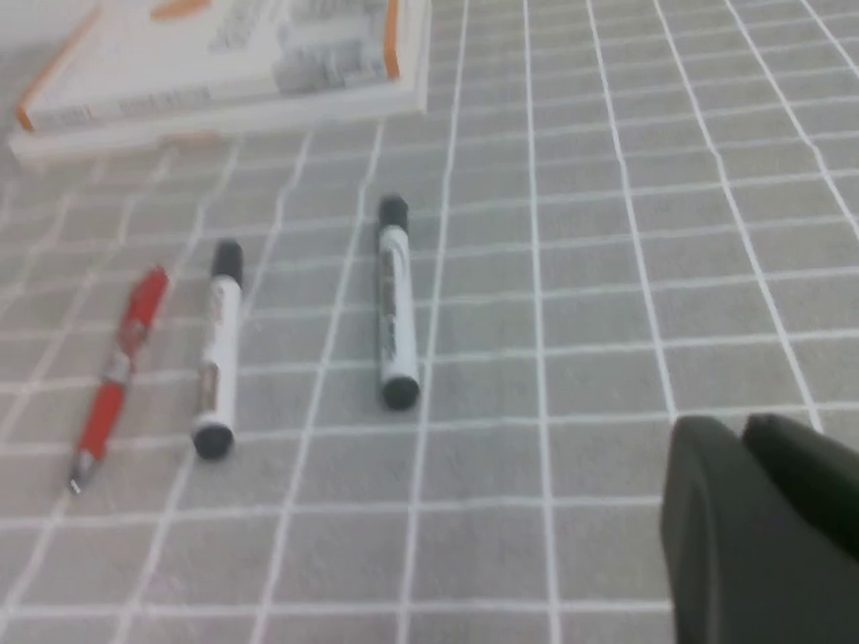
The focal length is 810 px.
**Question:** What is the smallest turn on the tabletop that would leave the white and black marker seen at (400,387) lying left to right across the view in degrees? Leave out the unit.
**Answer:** 87

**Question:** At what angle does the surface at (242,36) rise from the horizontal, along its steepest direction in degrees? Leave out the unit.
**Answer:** 3

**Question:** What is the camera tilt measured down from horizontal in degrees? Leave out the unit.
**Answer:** 39

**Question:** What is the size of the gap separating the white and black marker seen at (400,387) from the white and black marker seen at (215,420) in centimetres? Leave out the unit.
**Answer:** 6.0

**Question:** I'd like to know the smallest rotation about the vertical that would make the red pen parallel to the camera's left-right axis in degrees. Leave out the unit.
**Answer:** 89

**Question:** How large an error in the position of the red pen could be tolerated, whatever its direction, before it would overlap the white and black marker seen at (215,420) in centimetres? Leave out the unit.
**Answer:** 2.9

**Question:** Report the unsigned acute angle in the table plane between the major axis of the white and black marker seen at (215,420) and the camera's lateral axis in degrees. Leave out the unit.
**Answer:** 82

